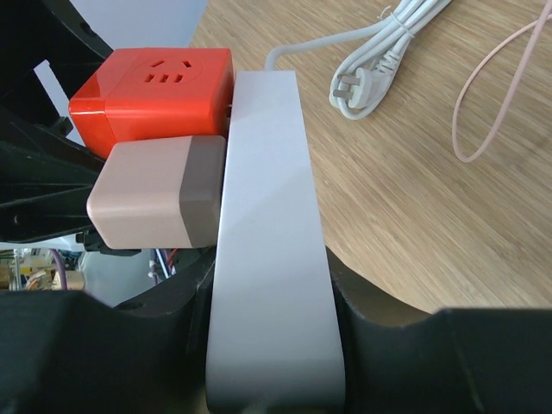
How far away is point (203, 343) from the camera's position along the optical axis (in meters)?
0.08

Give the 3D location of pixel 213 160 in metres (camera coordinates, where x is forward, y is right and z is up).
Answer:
(0.126, -0.024, 0.017)

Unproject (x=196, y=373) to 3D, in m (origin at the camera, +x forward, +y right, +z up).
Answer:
(0.074, -0.018, -0.037)

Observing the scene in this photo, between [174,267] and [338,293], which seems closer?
[338,293]

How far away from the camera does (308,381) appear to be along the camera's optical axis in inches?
2.93

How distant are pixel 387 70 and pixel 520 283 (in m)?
0.20

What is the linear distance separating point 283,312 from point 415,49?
11.74 inches

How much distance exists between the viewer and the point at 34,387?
0.03 m

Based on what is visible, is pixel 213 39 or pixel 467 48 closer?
pixel 467 48

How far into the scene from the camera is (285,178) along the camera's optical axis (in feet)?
0.37

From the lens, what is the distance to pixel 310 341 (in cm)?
7.9

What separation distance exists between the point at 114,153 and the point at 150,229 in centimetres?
3.5

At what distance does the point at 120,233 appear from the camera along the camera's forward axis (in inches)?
4.65

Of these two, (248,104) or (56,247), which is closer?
(248,104)

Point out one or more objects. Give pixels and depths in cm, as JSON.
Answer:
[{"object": "white socket strip", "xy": [272, 259], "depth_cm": 8.9}, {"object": "pink adapter", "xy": [154, 203], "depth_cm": 11.0}]

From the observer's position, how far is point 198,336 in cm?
7.5

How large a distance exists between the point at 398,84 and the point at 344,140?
0.233 feet

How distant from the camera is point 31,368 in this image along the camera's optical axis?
3.2cm
